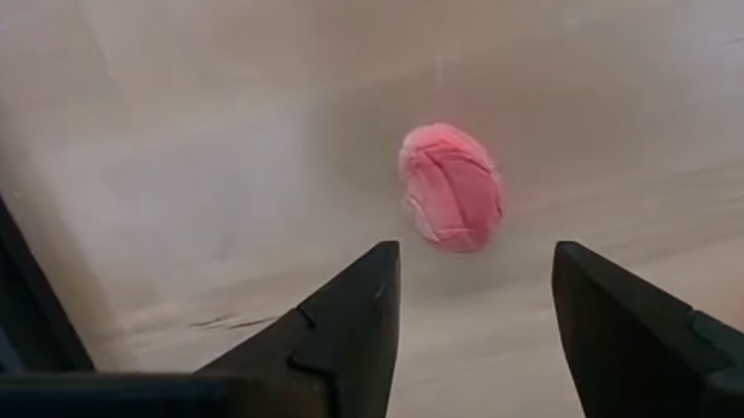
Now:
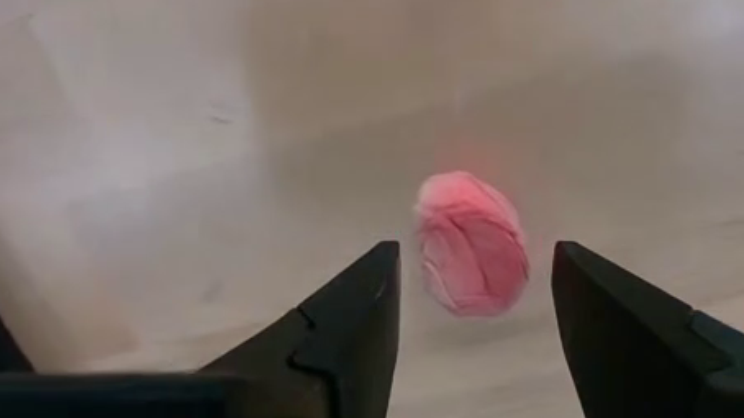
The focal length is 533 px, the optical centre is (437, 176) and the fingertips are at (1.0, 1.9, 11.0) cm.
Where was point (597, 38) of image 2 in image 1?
[563, 6]
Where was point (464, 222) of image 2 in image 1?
[442, 158]
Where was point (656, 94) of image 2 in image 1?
[616, 55]
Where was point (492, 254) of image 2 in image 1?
[467, 188]
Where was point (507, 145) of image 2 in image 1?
[484, 99]
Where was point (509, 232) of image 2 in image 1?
[483, 168]
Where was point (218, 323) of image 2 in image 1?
[233, 278]
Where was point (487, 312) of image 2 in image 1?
[466, 246]
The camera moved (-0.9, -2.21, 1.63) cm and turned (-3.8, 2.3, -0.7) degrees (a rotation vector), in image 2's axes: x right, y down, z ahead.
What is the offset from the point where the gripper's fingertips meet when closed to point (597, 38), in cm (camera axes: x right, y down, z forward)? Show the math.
In image 1: (563, 6)
Lens distortion: small
With the camera's turn undone = (563, 6) rotated by (3.8, -2.3, 0.7) degrees = (546, -31)
Parallax in y = -31 - 38 = -69 px
Pixels from centre = -31 - 176 = -207 px
Depth = (focal length * move down - pixels from centre * move ahead) / parallax = (533 * (-2.21) - (-207) * 1.63) / (-69) = (-1177.93 - (-337.41)) / (-69) = -840.52 / (-69) = 12.2 cm
Right of the camera = (x - centre x) * depth / focal length = (597 - 437) * 12.2 / 533 = 3.7 cm
Down from the camera = (y - centre y) * depth / focal length = (38 - 176) * 12.2 / 533 = -3.2 cm
From the fingertips = (right, down, depth) - fingertips = (3.7, -3.2, 12.2) - (1.0, 1.9, 11.0) = (2.7, -5.1, 1.2) cm
Would closing now pinch that exact spot? no
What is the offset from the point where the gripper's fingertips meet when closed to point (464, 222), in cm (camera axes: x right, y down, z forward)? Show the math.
In image 1: (442, 158)
Lens distortion: small
With the camera's turn undone = (442, 158) rotated by (3.8, -2.3, 0.7) degrees = (421, 122)
Parallax in y = 122 - 222 = -100 px
Pixels from centre = 122 - 176 = -54 px
Depth = (focal length * move down - pixels from centre * move ahead) / parallax = (533 * (-2.21) - (-54) * 1.63) / (-100) = (-1177.93 - (-88.02)) / (-100) = -1089.91 / (-100) = 10.9 cm
Right of the camera = (x - centre x) * depth / focal length = (464 - 437) * 10.9 / 533 = 0.6 cm
Down from the camera = (y - centre y) * depth / focal length = (222 - 176) * 10.9 / 533 = 0.9 cm
From the fingertips = (right, down, depth) - fingertips = (0.6, 0.9, 10.9) - (1.0, 1.9, 11.0) = (-0.4, -1.0, -0.1) cm
Would closing now pinch that exact spot? yes
